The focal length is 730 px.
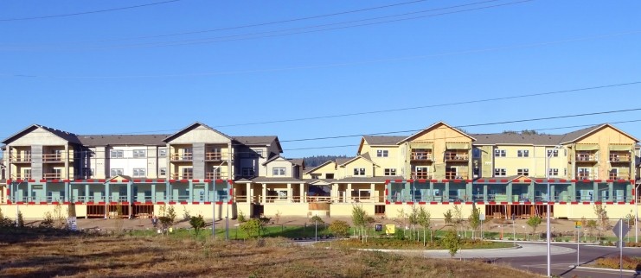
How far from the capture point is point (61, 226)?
6088 centimetres

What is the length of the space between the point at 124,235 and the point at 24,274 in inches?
691

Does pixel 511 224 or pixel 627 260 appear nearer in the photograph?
pixel 627 260

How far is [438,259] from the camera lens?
34688 millimetres

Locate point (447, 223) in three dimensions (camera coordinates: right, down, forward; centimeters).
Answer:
(1276, 847, 7288)

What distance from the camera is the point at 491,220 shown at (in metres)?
78.9

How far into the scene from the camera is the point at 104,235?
3912 centimetres

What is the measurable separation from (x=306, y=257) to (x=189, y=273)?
7394 millimetres

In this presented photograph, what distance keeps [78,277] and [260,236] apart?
38.5 metres

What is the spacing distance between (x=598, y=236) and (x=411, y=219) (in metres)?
18.7

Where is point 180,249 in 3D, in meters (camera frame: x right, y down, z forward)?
(-6.05, 4.80, 31.34)

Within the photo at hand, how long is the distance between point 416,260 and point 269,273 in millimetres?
9486

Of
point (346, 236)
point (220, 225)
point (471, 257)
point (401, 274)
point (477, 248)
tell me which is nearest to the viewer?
point (401, 274)

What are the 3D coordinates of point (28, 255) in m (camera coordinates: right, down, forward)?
(-11.06, 4.43, 27.45)

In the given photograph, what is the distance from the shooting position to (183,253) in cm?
2948

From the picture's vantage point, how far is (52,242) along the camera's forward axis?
109 feet

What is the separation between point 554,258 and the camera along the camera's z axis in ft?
149

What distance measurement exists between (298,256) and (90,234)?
1460cm

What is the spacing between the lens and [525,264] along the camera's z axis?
133ft

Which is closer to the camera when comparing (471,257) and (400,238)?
(471,257)

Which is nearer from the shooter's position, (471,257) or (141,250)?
(141,250)

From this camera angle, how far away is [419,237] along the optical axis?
57.5m

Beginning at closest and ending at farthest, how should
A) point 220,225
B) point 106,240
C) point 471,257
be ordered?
point 106,240, point 471,257, point 220,225
